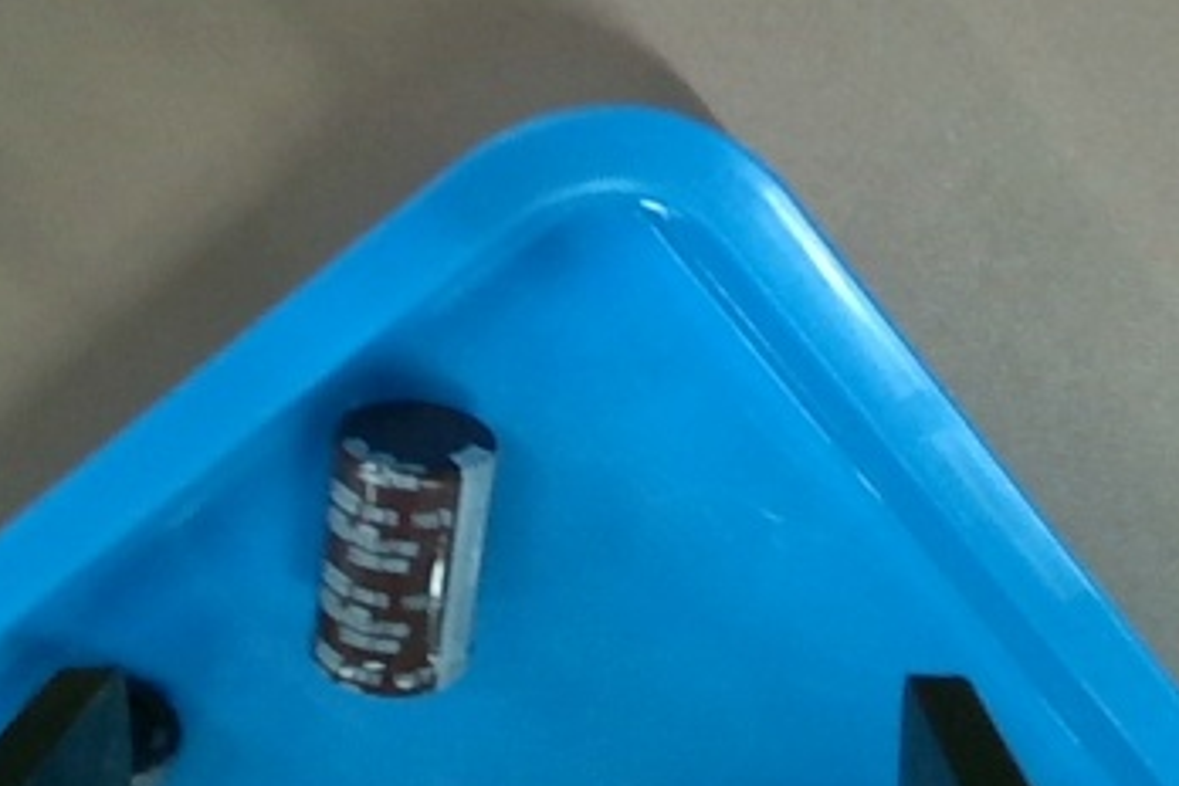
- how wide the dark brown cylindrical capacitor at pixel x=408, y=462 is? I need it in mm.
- 26 mm.
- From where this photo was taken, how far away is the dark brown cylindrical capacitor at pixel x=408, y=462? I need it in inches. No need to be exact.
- 9 in.
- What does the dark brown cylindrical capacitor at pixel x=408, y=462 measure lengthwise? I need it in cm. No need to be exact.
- 5 cm.
